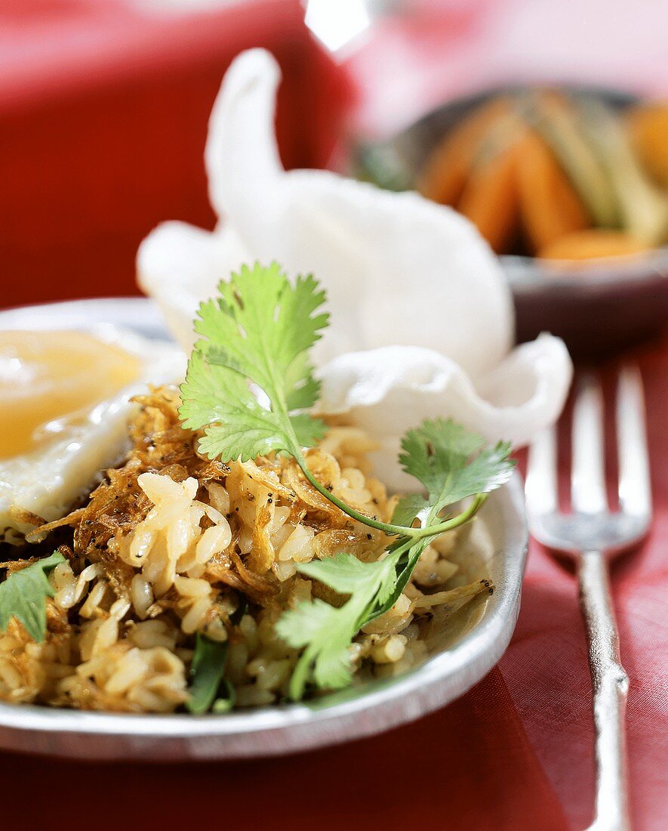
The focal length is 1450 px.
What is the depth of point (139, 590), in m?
0.266
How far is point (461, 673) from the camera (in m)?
0.247
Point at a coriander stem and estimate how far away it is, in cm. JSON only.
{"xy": [389, 526], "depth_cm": 27.3}
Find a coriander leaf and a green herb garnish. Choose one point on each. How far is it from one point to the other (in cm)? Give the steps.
Coriander leaf: pixel (259, 357), depth: about 29.3 cm
Green herb garnish: pixel (276, 416), depth: about 28.7 cm
Offset in the image plane: about 1.3 cm
Depth offset = 29.3 - 28.7 = 0.6 cm
Total distance = sqrt(offset in the image plane^2 + depth offset^2) = sqrt(1.3^2 + 0.6^2) = 1.4 cm
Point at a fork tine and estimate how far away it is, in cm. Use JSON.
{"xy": [633, 443], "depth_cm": 38.7}
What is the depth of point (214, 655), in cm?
26.1
